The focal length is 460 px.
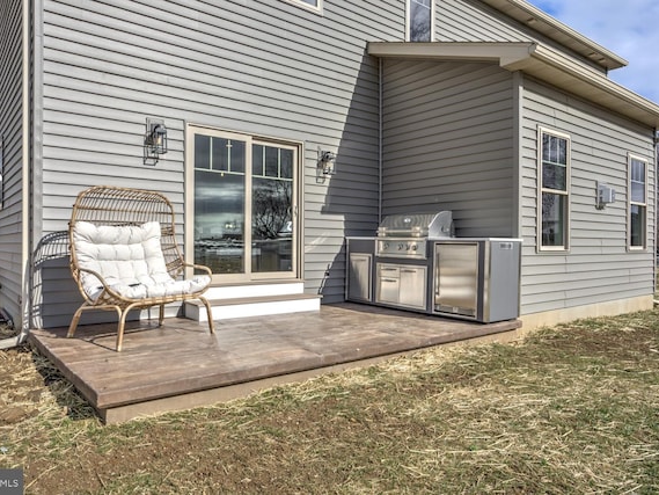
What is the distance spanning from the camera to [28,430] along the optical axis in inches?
90.7

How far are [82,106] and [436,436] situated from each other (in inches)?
158

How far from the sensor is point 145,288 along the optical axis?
3511 millimetres

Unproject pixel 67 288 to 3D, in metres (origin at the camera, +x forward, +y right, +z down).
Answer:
(4.13, -2.40, 0.37)

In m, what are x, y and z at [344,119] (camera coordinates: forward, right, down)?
(6.23, 0.20, -1.72)

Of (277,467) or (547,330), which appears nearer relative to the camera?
(277,467)

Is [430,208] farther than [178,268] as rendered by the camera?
Yes

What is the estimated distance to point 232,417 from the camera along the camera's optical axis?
8.43ft

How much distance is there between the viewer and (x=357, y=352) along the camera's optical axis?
138 inches

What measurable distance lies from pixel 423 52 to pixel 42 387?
529cm

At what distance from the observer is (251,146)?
535cm

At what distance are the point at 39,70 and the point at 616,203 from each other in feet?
23.9

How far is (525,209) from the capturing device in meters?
5.10

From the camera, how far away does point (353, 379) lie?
10.8 ft

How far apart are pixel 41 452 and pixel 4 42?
521 cm

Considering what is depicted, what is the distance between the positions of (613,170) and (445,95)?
9.37ft

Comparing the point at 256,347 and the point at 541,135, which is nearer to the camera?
the point at 256,347

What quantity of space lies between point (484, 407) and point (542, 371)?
1.14 meters

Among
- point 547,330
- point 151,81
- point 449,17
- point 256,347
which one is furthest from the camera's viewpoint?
point 449,17

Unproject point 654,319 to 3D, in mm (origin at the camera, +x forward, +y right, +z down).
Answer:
(6594, 4539, 1004)

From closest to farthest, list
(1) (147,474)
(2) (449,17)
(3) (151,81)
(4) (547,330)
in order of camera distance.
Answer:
(1) (147,474) → (3) (151,81) → (4) (547,330) → (2) (449,17)

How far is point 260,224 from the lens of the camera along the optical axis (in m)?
5.45

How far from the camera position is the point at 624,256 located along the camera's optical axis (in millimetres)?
7071
